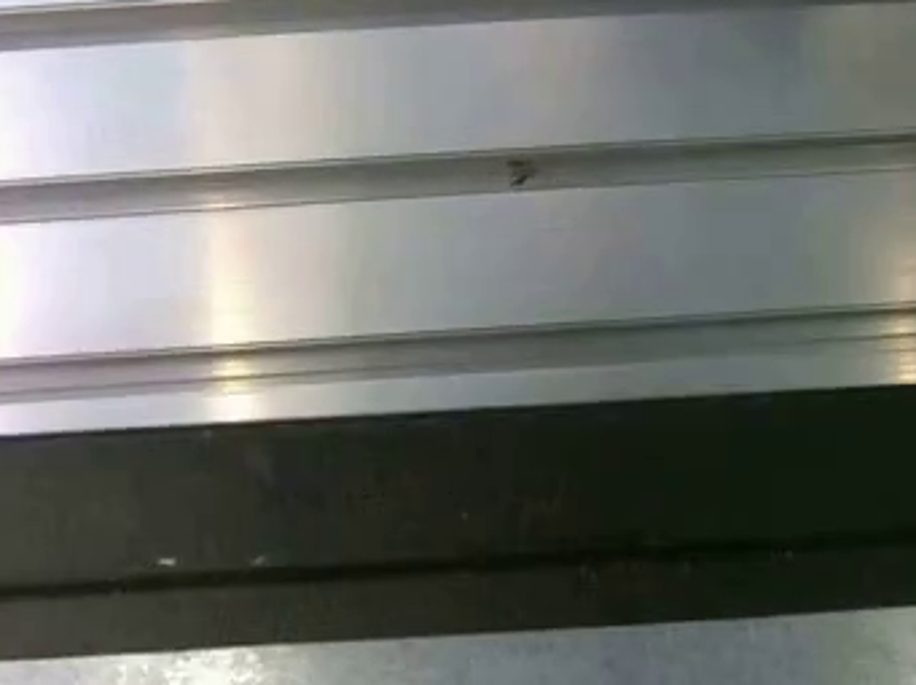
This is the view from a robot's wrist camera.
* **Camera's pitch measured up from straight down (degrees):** 9
